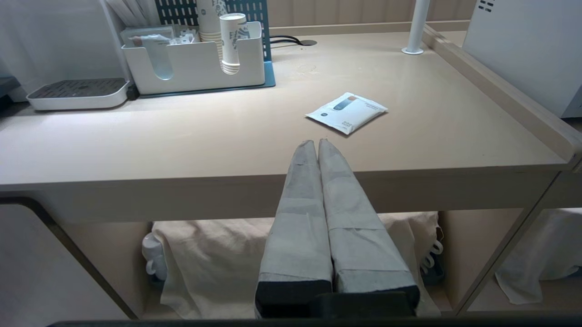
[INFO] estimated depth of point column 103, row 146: 50.3 centimetres
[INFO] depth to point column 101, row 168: 45.6 centimetres
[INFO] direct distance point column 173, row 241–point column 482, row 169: 68.1 centimetres
